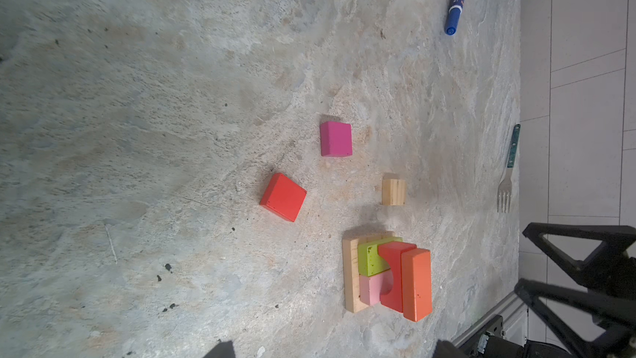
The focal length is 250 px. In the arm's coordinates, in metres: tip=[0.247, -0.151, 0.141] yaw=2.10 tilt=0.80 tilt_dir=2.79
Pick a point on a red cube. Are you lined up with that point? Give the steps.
Red cube: pixel (282, 197)
Spot straight below the gripper: (226, 282)
Error right in the picture ≈ 0.040 m
Error up in the picture ≈ 0.064 m
Picture right, in the arm's axes = (cos(yaw), sin(yaw)) = (cos(2.10), sin(2.10)) = (-0.505, 0.863)
Picture up, in the arm's axes = (-sin(yaw), cos(yaw)) = (-0.863, -0.505)
Move = error right × picture right + error up × picture up = 0.040 × (-0.505, 0.863) + 0.064 × (-0.863, -0.505) = (-0.075, 0.002) m
Target = tip + move = (0.247, -0.151) + (-0.075, 0.002) = (0.172, -0.149) m
Length of the move = √((-0.075)² + 0.002²) = 0.075 m
Lined up (within 0.02 m)? 0.075 ≥ 0.02, so no
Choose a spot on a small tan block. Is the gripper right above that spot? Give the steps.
Small tan block: pixel (393, 192)
Spot straight below the gripper: (226, 282)
Error right in the picture ≈ 0.188 m
Error up in the picture ≈ 0.076 m
Picture right, in the arm's axes = (cos(yaw), sin(yaw)) = (cos(2.10), sin(2.10)) = (-0.505, 0.863)
Picture up, in the arm's axes = (-sin(yaw), cos(yaw)) = (-0.863, -0.505)
Move = error right × picture right + error up × picture up = 0.188 × (-0.505, 0.863) + 0.076 × (-0.863, -0.505) = (-0.161, 0.124) m
Target = tip + move = (0.247, -0.151) + (-0.161, 0.124) = (0.086, -0.027) m
Length of the move = √((-0.161)² + 0.124²) = 0.203 m
Lined up (within 0.02 m)? 0.203 ≥ 0.02, so no
